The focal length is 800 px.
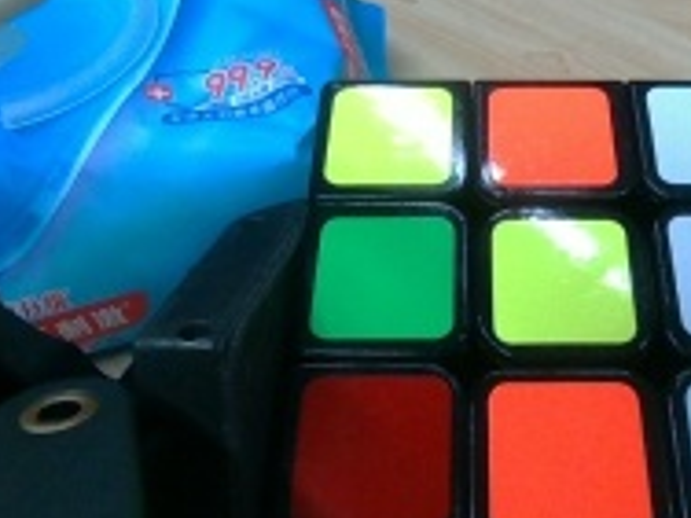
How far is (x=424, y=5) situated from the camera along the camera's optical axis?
13.45 inches

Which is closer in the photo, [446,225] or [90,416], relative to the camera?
[90,416]

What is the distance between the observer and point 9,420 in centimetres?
7.0

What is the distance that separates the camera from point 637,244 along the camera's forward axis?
9.1cm

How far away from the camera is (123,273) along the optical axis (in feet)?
0.723

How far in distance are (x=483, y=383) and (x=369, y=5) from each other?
239 millimetres

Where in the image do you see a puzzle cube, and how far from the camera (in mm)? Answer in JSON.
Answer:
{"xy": [567, 317], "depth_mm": 87}

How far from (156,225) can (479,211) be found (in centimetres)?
13.4

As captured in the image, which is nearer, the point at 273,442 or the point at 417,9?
the point at 273,442

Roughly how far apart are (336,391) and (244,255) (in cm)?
1.8

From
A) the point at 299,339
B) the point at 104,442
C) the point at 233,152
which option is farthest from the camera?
the point at 233,152

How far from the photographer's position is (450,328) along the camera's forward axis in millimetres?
89

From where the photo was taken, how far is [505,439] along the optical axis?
8.2 cm

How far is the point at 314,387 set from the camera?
0.289 feet

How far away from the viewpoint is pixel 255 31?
23.5cm

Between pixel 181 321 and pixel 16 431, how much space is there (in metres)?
0.016

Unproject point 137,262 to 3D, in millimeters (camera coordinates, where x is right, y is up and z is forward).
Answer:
(-53, -1, 219)

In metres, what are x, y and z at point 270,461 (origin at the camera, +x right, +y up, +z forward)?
(-0.007, -0.021, 0.085)
